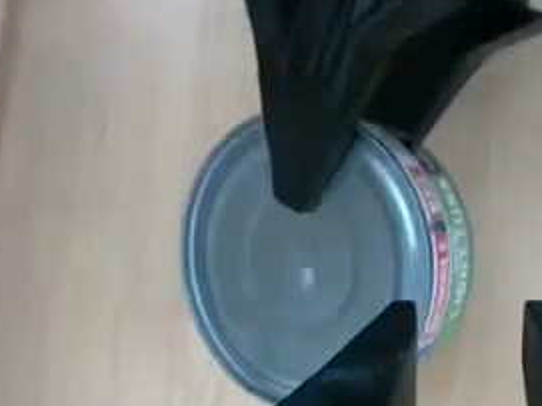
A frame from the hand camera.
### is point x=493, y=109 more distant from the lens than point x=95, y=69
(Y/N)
N

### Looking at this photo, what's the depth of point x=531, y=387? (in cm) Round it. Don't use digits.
nine centimetres

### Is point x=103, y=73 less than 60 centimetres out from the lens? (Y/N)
Y

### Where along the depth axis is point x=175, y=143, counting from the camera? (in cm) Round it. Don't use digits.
twenty-six centimetres

